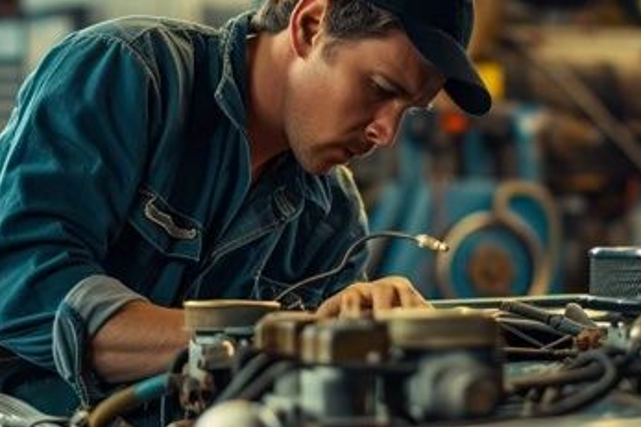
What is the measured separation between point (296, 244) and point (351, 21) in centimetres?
49

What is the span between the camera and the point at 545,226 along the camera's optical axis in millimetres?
8643

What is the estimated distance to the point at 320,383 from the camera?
4.50 feet

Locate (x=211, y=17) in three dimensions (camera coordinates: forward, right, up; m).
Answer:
(14.07, -0.94, 1.69)

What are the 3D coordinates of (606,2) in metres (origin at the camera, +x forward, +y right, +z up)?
(10.22, 1.81, 1.33)

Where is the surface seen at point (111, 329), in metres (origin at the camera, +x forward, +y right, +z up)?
(1.95, -0.25, -0.14)

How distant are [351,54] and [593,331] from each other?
2.11ft

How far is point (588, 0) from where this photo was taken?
398 inches

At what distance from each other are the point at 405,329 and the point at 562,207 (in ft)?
27.2

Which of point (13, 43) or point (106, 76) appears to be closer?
point (106, 76)

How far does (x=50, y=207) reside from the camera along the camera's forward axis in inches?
82.3

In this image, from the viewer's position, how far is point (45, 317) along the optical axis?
2.04 metres

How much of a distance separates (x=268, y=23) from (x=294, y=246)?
388 millimetres

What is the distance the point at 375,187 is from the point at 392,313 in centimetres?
769

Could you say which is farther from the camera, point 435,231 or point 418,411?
point 435,231

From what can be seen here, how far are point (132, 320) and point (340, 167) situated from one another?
2.83ft

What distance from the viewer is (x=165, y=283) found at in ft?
7.58

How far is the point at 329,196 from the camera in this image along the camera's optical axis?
2.72 m

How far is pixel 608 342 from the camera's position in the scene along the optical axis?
1.64 m

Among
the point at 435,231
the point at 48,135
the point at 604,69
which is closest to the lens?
the point at 48,135

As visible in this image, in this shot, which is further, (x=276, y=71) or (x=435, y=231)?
(x=435, y=231)

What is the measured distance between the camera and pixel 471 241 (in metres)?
8.31

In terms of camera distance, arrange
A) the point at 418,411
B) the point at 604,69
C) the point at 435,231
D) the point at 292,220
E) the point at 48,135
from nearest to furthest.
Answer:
the point at 418,411
the point at 48,135
the point at 292,220
the point at 435,231
the point at 604,69
